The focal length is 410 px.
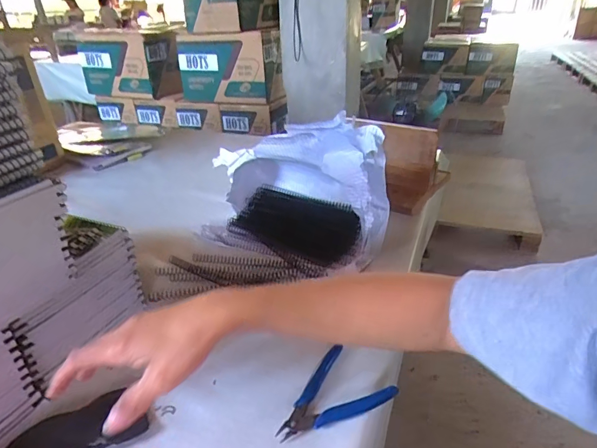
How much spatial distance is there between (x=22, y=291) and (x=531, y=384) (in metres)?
0.44

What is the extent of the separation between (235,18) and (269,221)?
3.959 feet

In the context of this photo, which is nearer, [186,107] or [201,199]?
[201,199]

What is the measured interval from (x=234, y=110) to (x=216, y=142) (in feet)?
2.82

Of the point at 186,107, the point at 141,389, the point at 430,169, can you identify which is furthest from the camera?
the point at 186,107

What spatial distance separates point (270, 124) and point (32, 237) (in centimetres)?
147.2

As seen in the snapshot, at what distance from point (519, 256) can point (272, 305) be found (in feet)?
6.54

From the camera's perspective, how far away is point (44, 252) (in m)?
0.39

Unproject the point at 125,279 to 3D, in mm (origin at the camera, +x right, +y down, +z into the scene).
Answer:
(-218, 70, 512)

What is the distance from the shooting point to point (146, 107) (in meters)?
1.91

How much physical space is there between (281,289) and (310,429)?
0.476 ft

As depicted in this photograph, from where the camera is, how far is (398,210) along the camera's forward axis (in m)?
0.73

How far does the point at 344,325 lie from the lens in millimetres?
337

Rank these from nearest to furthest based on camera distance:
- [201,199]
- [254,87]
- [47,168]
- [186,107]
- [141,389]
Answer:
[141,389]
[201,199]
[47,168]
[254,87]
[186,107]

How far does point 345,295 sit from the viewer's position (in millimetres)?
334

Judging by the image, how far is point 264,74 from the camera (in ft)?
5.37

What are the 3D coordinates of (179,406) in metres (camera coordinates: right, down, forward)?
(-0.120, 0.185, 0.411)

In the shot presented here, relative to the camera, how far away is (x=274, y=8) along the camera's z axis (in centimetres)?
174.8

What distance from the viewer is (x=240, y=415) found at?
400 millimetres

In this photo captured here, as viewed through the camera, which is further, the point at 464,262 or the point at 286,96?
the point at 464,262

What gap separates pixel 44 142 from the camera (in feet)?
3.21

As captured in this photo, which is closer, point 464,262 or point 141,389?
point 141,389

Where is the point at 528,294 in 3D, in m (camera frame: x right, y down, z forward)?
(0.154, 0.047, 0.271)
